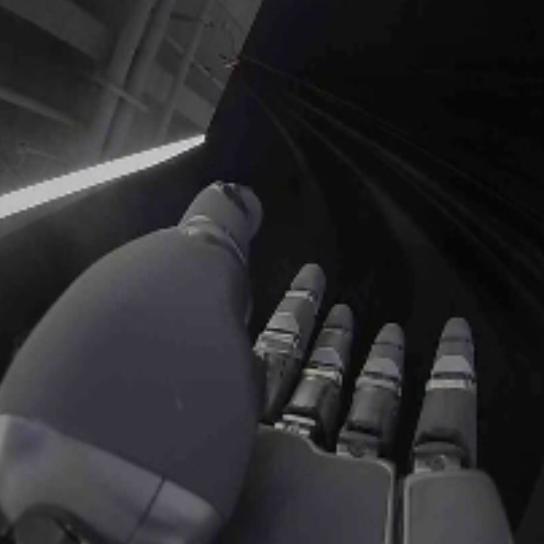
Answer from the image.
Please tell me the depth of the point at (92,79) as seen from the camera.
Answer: 194.3cm.
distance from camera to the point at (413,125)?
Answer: 109.5cm, roughly.
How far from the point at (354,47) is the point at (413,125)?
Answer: roughly 30.2cm
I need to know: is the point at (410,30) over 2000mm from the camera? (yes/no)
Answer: no
